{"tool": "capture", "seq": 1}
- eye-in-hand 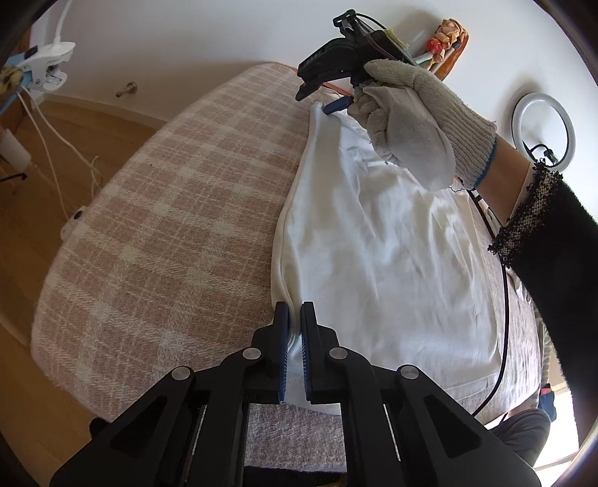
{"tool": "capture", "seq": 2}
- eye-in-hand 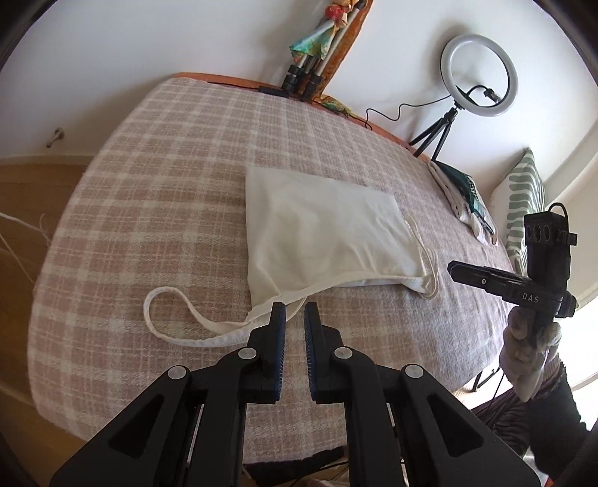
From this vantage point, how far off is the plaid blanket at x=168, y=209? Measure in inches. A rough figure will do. 8 in, roughly.
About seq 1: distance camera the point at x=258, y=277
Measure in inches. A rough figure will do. The camera is 6 in from the point at x=258, y=277.
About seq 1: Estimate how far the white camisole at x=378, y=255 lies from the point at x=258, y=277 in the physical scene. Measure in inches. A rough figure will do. roughly 4 in
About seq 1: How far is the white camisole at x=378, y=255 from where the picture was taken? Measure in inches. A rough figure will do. Roughly 7 in from the viewpoint.
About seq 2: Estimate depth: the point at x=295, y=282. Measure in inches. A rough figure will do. Maybe 7 in.
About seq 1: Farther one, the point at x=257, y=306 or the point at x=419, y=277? The point at x=419, y=277 lies farther out.
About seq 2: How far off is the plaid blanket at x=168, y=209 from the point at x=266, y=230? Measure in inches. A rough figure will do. 4 in or so.
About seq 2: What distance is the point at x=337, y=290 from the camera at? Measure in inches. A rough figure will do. The depth is 9 in.
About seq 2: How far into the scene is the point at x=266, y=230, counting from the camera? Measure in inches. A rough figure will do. It's roughly 8 in from the lens.
